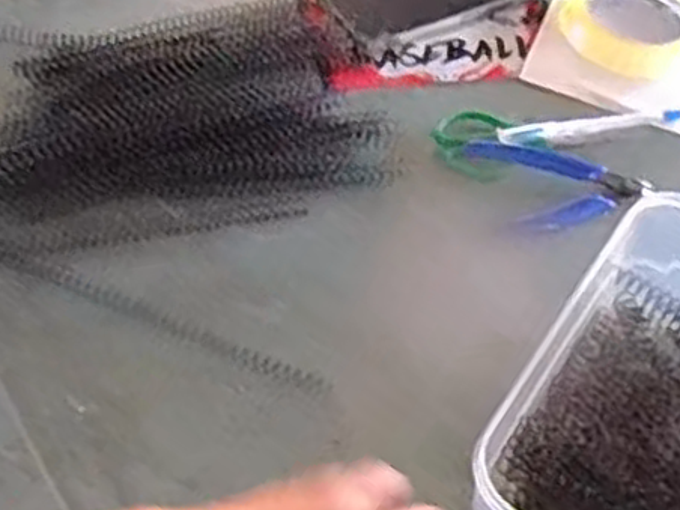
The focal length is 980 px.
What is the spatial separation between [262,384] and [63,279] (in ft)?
0.431

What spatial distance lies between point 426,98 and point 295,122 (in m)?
0.109

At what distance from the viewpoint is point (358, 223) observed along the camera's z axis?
2.005 feet

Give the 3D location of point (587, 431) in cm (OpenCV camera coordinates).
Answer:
(12.3, 8.8, 50.0)

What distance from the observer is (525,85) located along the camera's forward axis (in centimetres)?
72.3

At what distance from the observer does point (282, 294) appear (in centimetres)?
56.8

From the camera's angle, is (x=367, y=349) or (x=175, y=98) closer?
(x=367, y=349)

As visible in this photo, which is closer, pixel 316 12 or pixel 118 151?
pixel 118 151

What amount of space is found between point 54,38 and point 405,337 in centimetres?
32.8

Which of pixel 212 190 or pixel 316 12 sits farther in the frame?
pixel 316 12

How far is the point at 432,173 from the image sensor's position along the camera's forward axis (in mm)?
644

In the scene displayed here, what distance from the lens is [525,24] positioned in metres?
0.757

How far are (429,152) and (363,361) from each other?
0.171 m

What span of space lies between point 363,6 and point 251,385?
1.158 feet

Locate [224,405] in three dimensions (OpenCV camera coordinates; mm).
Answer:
(-61, 79, 514)

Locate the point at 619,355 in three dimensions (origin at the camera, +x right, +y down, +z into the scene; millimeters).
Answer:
(153, 55, 549)

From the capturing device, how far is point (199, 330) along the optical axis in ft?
1.789

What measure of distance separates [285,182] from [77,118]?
0.459ft

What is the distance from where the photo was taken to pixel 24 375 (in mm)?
507

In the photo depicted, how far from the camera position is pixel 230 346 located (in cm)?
54.0

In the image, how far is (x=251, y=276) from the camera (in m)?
0.573

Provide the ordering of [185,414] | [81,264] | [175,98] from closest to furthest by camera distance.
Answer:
[185,414] < [81,264] < [175,98]

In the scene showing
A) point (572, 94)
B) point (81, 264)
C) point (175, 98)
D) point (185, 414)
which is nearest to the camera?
point (185, 414)
